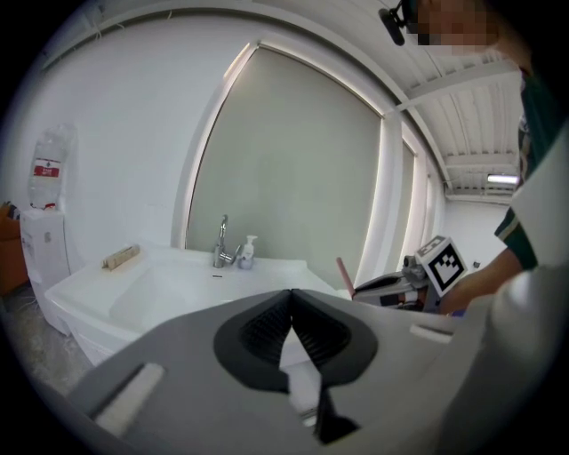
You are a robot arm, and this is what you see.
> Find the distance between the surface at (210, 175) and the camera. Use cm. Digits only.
70
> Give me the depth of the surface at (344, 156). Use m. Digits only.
1.04
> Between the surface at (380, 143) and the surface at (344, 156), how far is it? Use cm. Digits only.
70
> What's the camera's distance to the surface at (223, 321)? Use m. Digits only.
0.06
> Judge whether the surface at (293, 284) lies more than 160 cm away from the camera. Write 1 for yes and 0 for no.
0
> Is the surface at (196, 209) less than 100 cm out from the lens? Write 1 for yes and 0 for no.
1
